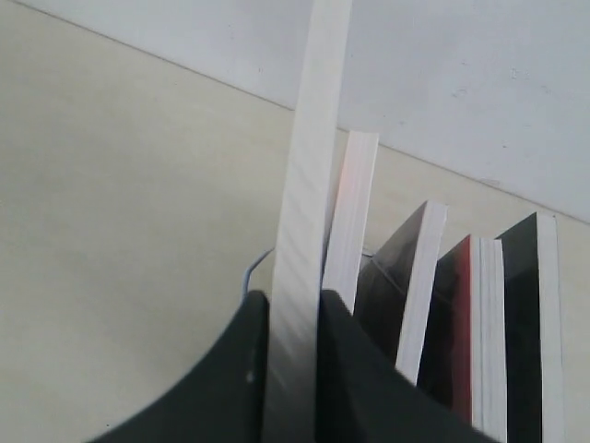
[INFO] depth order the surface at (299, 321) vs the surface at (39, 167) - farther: the surface at (39, 167)
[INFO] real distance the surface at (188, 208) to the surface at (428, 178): 26.0 cm
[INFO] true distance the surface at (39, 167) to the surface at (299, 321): 48.4 cm
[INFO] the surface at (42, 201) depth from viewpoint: 47.1 cm
